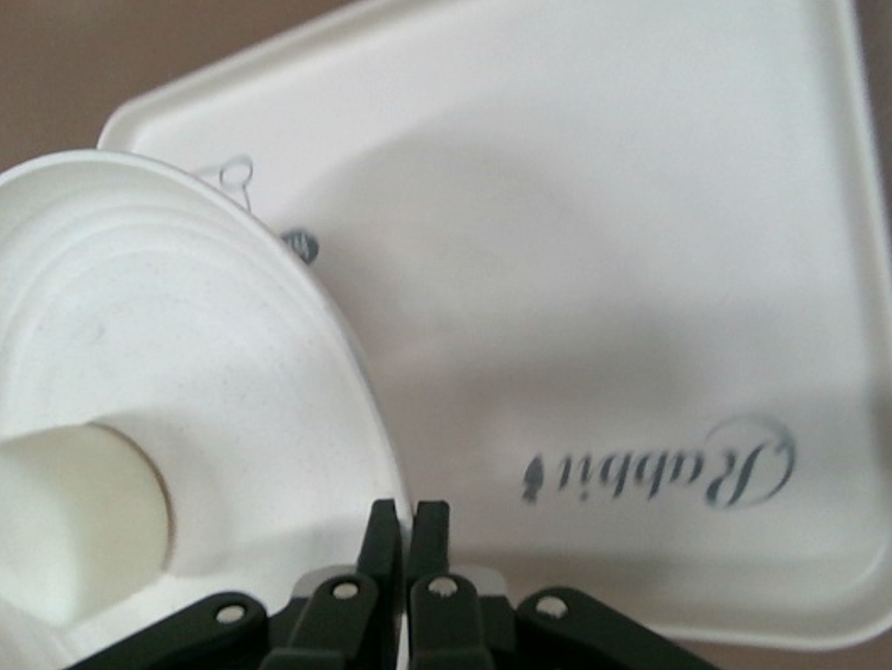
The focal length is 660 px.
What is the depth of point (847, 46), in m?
0.174
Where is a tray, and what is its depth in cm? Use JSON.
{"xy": [636, 263], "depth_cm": 20.2}
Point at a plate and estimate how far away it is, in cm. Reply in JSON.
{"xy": [163, 329], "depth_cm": 19.6}
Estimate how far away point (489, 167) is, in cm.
22.2
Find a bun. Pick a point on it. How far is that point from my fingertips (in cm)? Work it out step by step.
Where the fingertips would meet: pixel (410, 536), depth: about 16.4 cm
Bun: pixel (51, 521), depth: about 17.4 cm
Ahead = object depth - fingertip depth = 17.4 - 16.4 = 1.0 cm
Right of the fingertips: about -9.7 cm
Down from the fingertips: about 0.0 cm
Total distance = sqrt(ahead^2 + right^2 + down^2) = sqrt(1.0^2 + (-9.7)^2 + 0.0^2) = 9.8 cm
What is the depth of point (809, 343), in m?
0.182
